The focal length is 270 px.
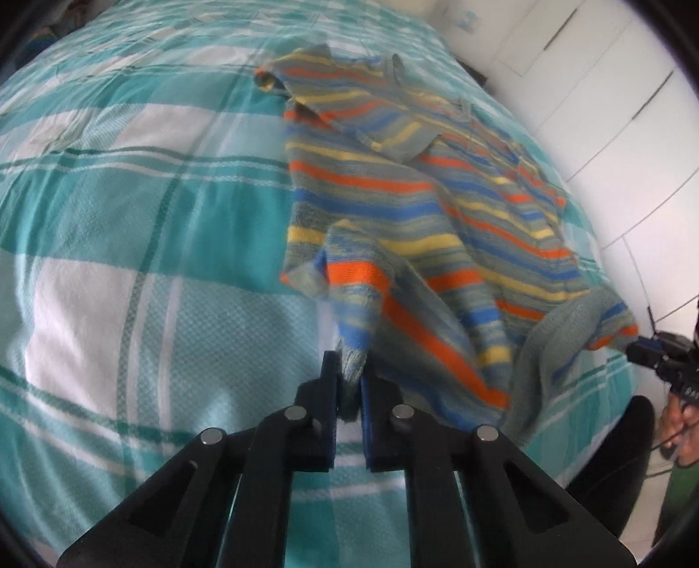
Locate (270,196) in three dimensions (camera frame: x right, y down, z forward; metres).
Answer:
(-0.048, -0.054, 0.158)

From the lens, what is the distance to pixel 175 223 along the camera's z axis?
0.13 metres

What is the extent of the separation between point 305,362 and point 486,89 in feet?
6.94

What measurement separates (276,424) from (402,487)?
8.7 centimetres

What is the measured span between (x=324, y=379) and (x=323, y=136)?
0.612 ft

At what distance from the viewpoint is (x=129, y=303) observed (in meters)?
0.10

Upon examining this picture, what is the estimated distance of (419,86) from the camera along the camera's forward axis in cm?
33.7

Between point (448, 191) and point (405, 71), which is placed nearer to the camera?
point (448, 191)

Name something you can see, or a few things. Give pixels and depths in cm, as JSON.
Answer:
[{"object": "teal-and-white checked bedspread", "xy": [128, 271], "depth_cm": 10.6}]

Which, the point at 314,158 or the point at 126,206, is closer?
the point at 126,206

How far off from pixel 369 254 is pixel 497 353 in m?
0.10

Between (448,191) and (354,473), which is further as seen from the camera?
(448,191)

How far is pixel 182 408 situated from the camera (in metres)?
0.09

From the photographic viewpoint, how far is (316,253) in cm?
14.3

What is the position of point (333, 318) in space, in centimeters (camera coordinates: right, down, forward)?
(-0.8, 1.7, 13.7)

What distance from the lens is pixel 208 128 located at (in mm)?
166

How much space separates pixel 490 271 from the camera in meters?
0.20

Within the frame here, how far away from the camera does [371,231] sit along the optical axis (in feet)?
0.55
